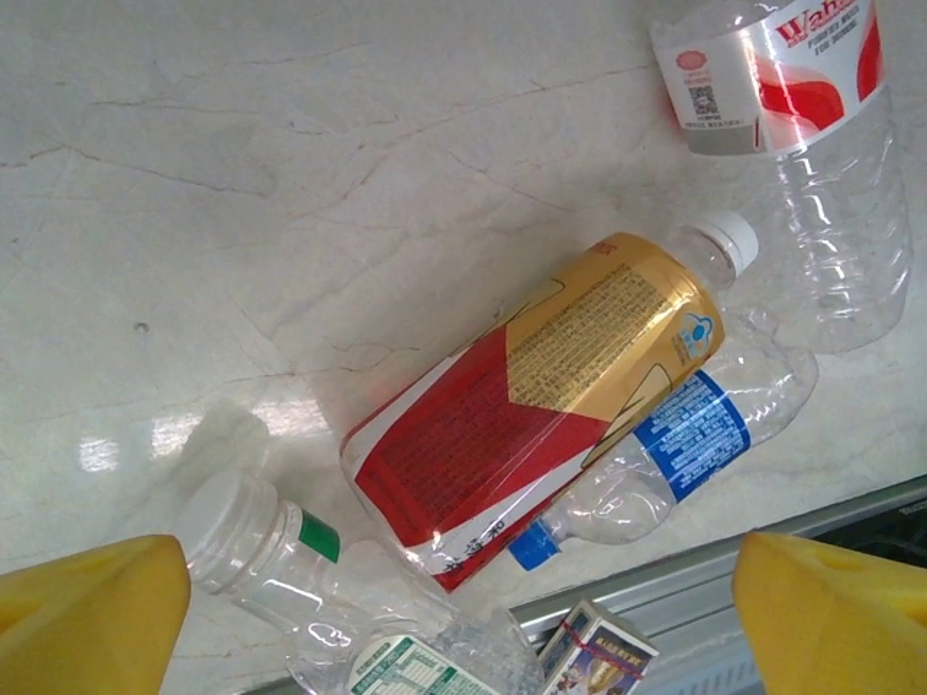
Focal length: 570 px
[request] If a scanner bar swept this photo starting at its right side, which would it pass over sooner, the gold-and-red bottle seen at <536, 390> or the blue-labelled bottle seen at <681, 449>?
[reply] The blue-labelled bottle
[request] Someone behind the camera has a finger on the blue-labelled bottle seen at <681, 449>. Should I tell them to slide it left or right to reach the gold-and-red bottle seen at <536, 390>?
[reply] Left
